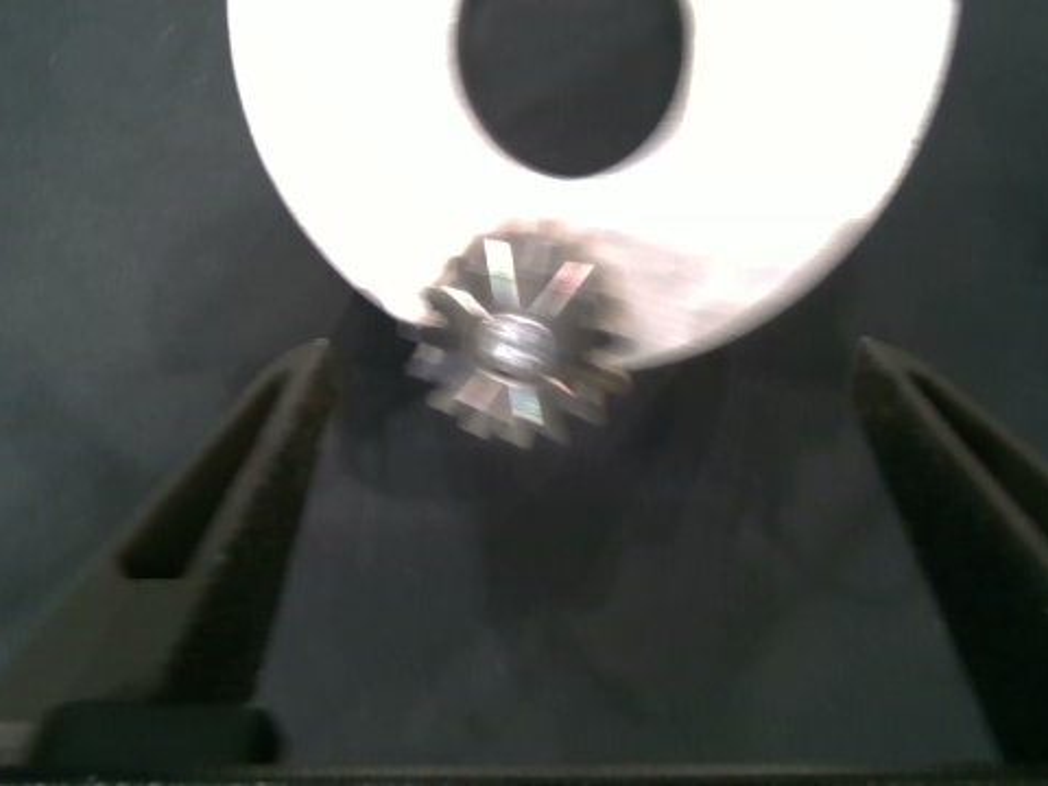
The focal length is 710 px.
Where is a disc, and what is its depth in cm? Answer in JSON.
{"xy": [778, 197], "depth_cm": 14.6}
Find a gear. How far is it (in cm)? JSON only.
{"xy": [518, 346], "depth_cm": 12.6}
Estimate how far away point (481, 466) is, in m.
0.187
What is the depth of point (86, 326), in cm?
18.1
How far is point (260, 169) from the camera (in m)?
0.161
